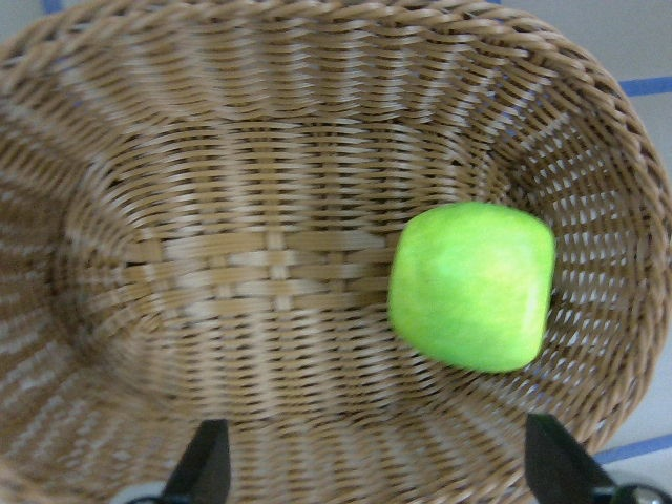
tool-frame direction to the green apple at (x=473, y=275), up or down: up
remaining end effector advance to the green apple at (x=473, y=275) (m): 0.06
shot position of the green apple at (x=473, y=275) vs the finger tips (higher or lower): higher
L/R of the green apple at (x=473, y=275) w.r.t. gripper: right
